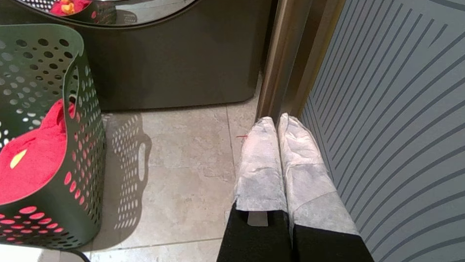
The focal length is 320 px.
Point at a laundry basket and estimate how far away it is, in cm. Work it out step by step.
Pixel: (10, 68)
Edge pixels: (20, 25), (20, 243)
Span in the image = 243 - 25 = 218 px
Physical span ~ 43.5 cm
Distance = focal length * physical span / span in the image = 320 * 43.5 / 218 = 63.9 cm
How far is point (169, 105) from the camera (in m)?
0.95
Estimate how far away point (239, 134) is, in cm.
93.1
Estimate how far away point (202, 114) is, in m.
0.96
